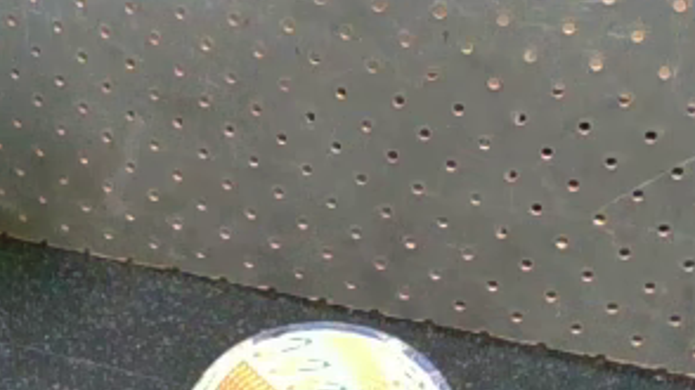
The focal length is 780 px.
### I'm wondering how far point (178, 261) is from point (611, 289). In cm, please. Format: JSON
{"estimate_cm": 20.9}

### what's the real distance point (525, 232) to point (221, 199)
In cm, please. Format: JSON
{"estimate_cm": 14.5}

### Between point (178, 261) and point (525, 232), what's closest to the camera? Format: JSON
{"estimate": "point (525, 232)"}

